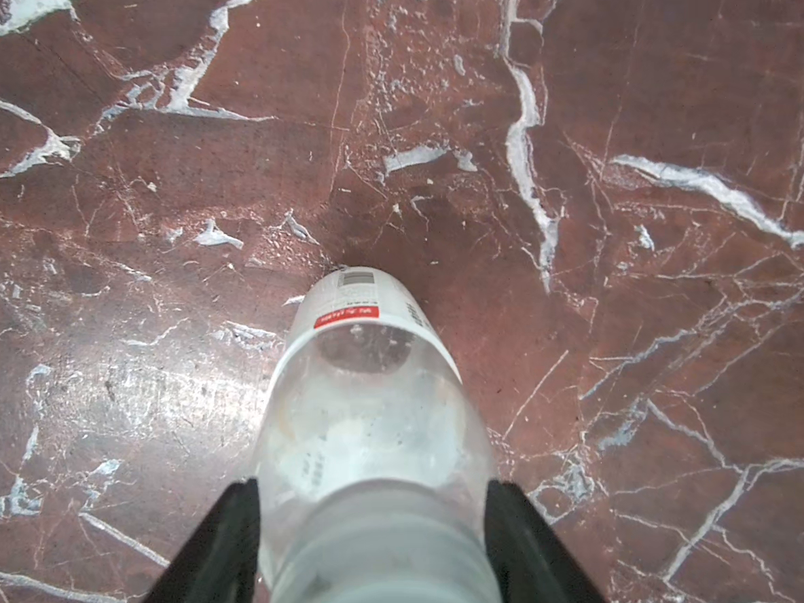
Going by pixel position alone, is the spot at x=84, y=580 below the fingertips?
yes
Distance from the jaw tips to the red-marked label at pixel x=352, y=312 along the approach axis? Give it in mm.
75 mm
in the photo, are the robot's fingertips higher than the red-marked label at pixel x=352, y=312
no
